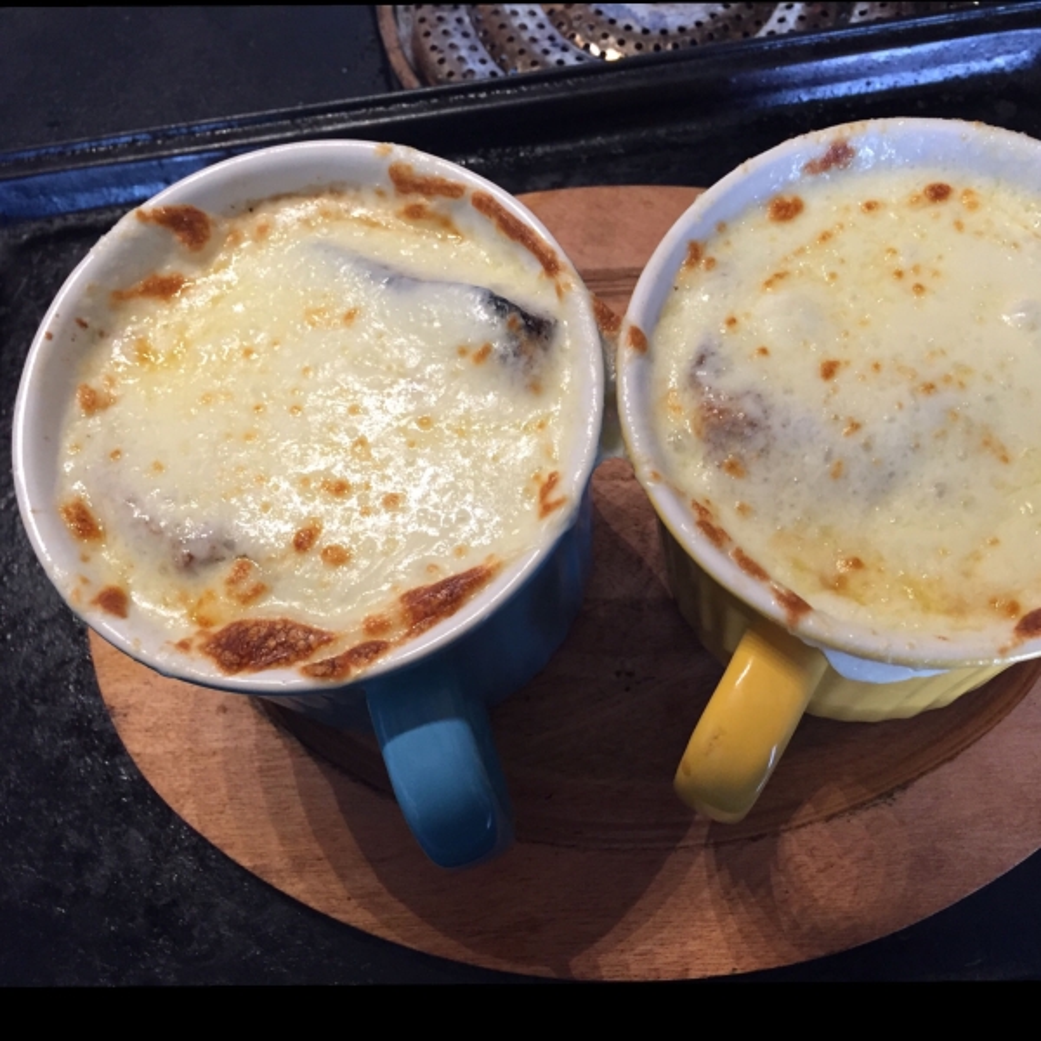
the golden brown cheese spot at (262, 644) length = 1.0 inches.
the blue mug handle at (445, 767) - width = 0.8 inches.
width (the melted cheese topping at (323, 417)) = 3.7 inches.
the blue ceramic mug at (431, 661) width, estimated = 4.7 inches.
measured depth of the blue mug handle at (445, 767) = 11.3 inches.
